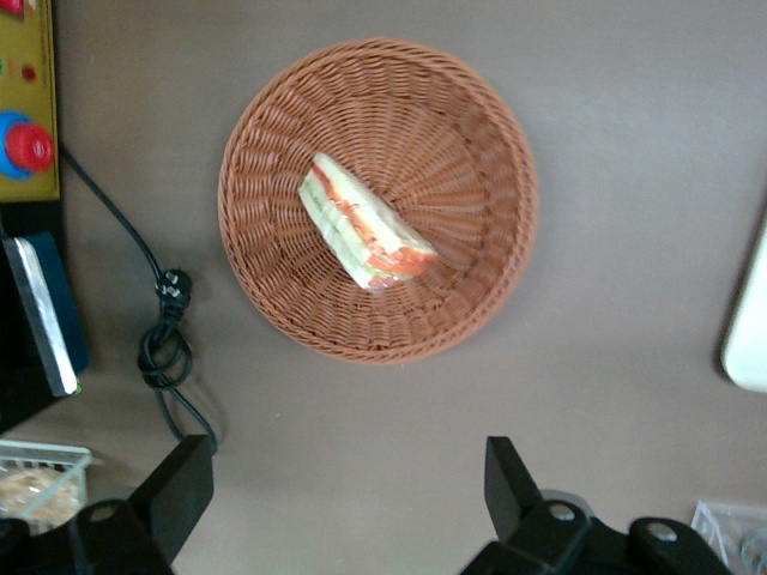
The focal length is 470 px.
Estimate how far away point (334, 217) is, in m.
0.399
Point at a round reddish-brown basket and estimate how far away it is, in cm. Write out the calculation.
Location: (454, 180)
Edges: (376, 40), (376, 362)
Apparent size = 362 - 40 = 322 px
True size ~ 29.1 cm
Depth = focal length * true size / apparent size = 470 * 29.1 / 322 = 42.5 cm
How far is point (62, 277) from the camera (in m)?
0.480
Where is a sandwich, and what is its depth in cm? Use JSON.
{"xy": [363, 222], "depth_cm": 37.9}
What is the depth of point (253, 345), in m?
0.525
